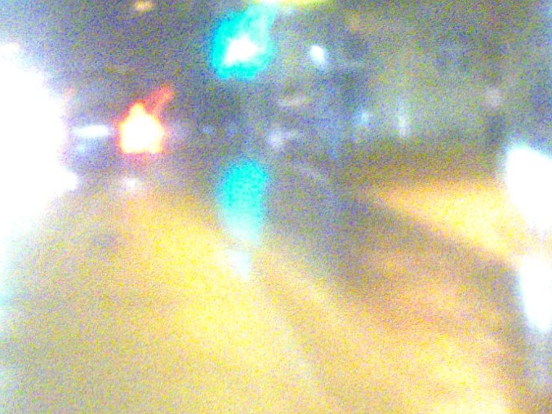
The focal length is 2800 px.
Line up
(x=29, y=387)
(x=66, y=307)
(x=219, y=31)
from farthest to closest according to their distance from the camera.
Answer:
(x=219, y=31) > (x=66, y=307) > (x=29, y=387)

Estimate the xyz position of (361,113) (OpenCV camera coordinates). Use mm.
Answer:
(1770, -1909, 57898)

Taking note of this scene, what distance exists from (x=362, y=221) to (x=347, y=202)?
624cm

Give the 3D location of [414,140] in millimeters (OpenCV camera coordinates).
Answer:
(2863, -1370, 57871)

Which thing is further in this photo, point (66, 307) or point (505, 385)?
point (66, 307)

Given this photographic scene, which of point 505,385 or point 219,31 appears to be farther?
point 219,31

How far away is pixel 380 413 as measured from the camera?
12.4 metres

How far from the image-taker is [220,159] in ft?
190

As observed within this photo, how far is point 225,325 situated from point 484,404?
352 centimetres

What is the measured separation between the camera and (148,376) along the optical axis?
13099mm

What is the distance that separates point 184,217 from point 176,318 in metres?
41.4

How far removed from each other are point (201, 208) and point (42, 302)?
133 ft

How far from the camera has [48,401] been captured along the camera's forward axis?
12.7m

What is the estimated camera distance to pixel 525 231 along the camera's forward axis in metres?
30.9

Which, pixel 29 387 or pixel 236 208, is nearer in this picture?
pixel 29 387

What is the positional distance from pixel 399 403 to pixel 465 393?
1.28 ft

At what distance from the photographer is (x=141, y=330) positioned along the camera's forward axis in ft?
52.0

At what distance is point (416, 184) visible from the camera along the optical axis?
57810 millimetres

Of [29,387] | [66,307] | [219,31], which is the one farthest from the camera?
[219,31]

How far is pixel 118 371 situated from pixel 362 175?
1736 inches

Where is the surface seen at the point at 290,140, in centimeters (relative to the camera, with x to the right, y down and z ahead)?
(30, -136, 5785)

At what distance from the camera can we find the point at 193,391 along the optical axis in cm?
1298

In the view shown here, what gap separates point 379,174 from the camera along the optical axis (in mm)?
57738
